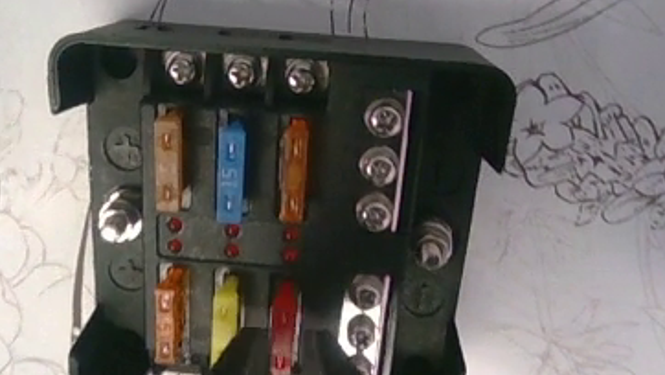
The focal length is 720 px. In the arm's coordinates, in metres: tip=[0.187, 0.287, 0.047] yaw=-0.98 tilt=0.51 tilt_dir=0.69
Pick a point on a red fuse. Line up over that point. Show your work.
Red fuse: at (287, 307)
Where the gripper would land: (272, 324)
Gap right in the image: about 0.004 m
Gap up in the image: about 0.004 m
Image right, in the arm's axes = (cos(yaw), sin(yaw)) = (cos(-0.98), sin(-0.98)) = (0.557, -0.830)
Image up, in the arm's axes = (-sin(yaw), cos(yaw)) = (0.830, 0.557)
Move = gap right * image right + gap up * image up = 0.004 * (0.557, -0.830) + 0.004 * (0.830, 0.557) = (0.006, -0.001) m
Goal = tip + move = (0.187, 0.287) + (0.006, -0.001) = (0.193, 0.286) m
Length of the move = sqrt(0.006^2 + (-0.001)^2) = 0.006 m
Lined up before moving (within 0.02 m)? 0.006 < 0.02, so yes
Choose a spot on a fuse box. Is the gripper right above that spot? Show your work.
Fuse box: at (283, 179)
Where the gripper would land: (272, 324)
Gap right in the image: about 0.004 m
Gap up in the image: about 0.032 m
Image right, in the arm's axes = (cos(yaw), sin(yaw)) = (cos(-0.98), sin(-0.98)) = (0.557, -0.830)
Image up, in the arm's axes = (-sin(yaw), cos(yaw)) = (0.830, 0.557)
Move = gap right * image right + gap up * image up = 0.004 * (0.557, -0.830) + 0.032 * (0.830, 0.557) = (0.029, 0.015) m
Goal = tip + move = (0.187, 0.287) + (0.029, 0.015) = (0.216, 0.302) m
Length of the move = sqrt(0.029^2 + 0.015^2) = 0.033 m
Lined up (within 0.02 m)? 0.033 >= 0.02, so no
